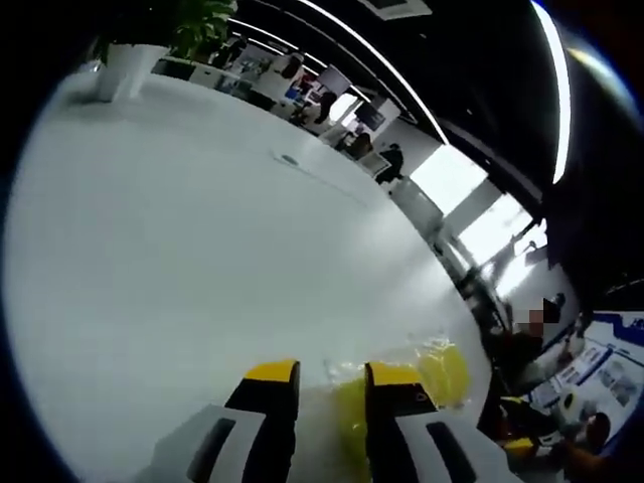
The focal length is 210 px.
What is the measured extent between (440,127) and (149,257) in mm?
5621

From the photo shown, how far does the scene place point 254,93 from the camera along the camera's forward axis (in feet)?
5.514

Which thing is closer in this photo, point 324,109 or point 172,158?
point 172,158

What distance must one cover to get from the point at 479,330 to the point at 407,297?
20.87 inches

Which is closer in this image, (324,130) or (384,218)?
(384,218)

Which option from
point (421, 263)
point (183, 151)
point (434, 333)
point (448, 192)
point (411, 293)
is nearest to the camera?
point (183, 151)

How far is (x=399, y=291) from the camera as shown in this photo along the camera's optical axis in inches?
13.17

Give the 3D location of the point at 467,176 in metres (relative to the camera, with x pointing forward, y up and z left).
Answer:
(4.084, 2.086, -3.244)

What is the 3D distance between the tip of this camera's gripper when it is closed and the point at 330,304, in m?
0.081

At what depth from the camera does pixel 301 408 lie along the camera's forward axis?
0.115 metres

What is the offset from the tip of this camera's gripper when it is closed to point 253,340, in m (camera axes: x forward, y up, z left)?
(0.004, -0.001, 0.050)

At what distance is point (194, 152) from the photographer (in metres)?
0.214

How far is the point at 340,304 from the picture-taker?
214 mm

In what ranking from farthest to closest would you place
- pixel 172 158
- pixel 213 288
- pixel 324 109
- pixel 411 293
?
1. pixel 324 109
2. pixel 411 293
3. pixel 172 158
4. pixel 213 288

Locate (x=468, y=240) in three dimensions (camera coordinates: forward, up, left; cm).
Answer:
(407.2, 49.5, -303.9)

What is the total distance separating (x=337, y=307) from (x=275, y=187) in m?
0.195

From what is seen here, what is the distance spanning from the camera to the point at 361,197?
1.939ft

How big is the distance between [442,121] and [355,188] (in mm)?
4865

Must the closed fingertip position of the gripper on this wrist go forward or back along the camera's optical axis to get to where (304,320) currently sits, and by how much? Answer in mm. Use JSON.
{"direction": "forward", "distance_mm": 45}

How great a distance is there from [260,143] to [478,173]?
17.674 ft

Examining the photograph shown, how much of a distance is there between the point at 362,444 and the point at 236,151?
0.407 meters

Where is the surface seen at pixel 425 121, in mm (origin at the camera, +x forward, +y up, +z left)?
(4400, 3815, -2481)

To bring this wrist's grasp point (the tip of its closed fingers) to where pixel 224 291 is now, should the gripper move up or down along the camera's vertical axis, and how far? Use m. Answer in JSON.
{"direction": "up", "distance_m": 0.030}

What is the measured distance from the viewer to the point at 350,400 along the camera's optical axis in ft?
0.463

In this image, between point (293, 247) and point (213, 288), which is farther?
point (293, 247)

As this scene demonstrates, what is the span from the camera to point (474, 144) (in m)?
3.234

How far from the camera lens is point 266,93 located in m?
1.710
